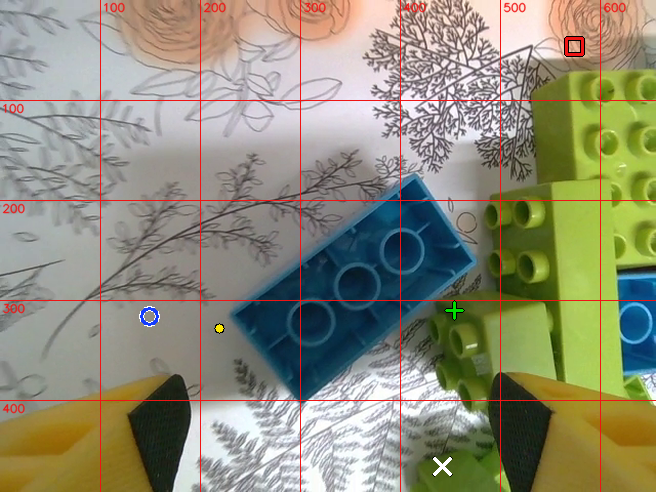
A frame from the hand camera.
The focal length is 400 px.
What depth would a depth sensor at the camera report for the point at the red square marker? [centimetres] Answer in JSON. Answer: {"answer_cm": 14.4}
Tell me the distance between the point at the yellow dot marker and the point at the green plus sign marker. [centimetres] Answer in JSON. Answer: {"answer_cm": 7.3}
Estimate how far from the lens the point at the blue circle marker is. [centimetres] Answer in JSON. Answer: {"answer_cm": 12.2}
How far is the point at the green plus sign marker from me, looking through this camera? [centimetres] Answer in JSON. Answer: {"answer_cm": 12.2}
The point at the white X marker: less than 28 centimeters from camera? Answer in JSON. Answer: {"answer": true}
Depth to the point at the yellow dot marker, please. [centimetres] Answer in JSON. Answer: {"answer_cm": 12.6}
